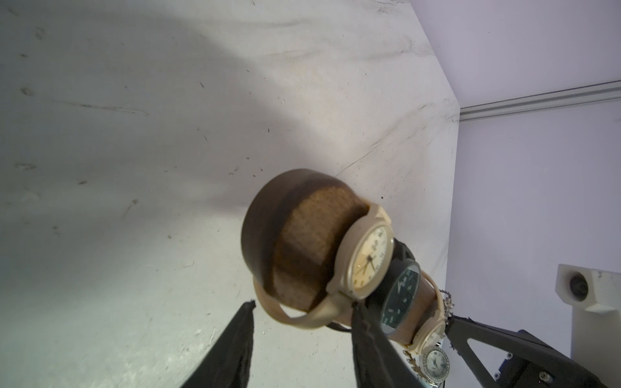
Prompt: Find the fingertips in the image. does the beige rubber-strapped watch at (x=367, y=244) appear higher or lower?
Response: higher

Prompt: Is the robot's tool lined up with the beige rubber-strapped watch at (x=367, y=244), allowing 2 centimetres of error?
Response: no

